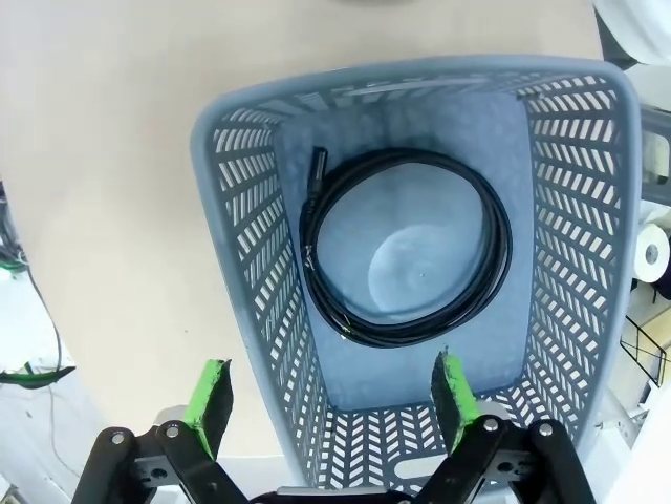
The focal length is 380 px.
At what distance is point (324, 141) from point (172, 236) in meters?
0.154

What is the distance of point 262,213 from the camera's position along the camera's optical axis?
23.4cm

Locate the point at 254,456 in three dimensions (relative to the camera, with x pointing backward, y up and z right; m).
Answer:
(-0.411, -0.239, -0.099)

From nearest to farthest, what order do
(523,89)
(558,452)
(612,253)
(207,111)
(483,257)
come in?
1. (558,452)
2. (207,111)
3. (612,253)
4. (523,89)
5. (483,257)

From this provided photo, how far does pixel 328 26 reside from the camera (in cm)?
24.3

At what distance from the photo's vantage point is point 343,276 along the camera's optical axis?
311 millimetres

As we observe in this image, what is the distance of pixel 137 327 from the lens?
1.131ft

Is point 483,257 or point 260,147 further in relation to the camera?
point 483,257

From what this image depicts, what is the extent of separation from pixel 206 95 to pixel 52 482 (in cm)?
321.7

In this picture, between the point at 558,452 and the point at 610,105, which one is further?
the point at 610,105

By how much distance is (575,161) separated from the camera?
20.7cm

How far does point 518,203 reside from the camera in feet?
0.931

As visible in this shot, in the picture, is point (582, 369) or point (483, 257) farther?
point (483, 257)

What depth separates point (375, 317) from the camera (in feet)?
1.067

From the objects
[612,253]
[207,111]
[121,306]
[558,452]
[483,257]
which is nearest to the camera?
[558,452]

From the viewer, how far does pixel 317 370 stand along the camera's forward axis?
0.333m

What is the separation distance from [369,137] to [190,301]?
0.214 m

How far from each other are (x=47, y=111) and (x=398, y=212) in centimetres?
33.7

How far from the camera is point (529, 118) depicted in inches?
10.03

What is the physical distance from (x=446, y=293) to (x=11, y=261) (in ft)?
2.045

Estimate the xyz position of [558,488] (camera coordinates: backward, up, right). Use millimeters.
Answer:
(-63, -51, 50)

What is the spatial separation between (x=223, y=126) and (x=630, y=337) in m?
1.813

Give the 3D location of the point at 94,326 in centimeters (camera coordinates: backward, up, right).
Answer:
(-34.7, -7.2, -26.0)
